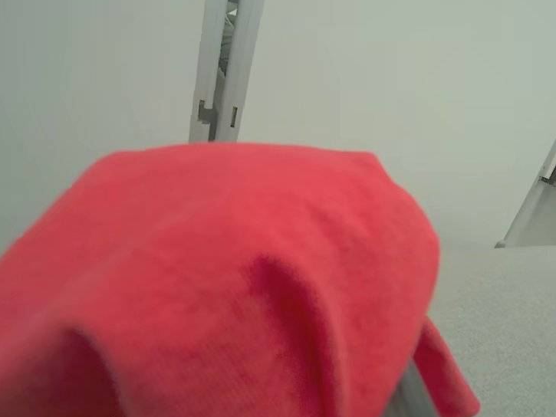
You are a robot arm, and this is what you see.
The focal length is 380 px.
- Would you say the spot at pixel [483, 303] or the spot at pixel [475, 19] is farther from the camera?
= spot at pixel [475, 19]
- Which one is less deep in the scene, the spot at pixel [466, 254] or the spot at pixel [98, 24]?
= spot at pixel [98, 24]
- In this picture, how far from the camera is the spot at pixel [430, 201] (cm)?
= 94
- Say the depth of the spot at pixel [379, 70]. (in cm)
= 73
